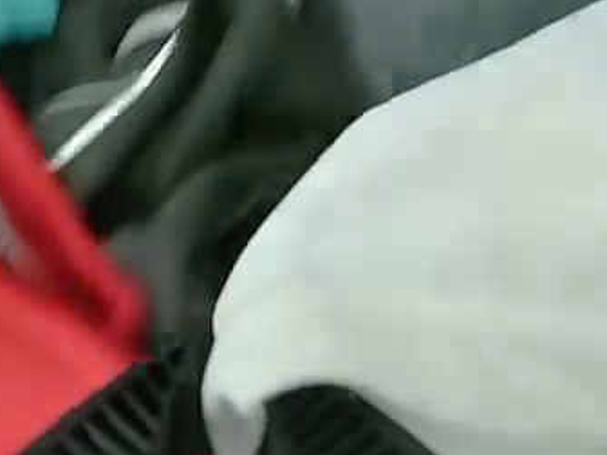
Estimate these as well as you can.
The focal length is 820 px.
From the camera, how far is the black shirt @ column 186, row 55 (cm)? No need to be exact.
22 centimetres
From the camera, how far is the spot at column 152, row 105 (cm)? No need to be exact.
21 centimetres
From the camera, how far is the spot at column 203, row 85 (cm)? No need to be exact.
22 centimetres
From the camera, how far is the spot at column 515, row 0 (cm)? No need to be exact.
24 centimetres
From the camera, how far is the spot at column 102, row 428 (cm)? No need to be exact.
11 centimetres
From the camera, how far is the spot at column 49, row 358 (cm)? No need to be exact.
19 centimetres
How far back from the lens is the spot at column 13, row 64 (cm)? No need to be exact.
23 centimetres
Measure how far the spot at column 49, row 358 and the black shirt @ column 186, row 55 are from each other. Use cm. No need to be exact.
9 centimetres
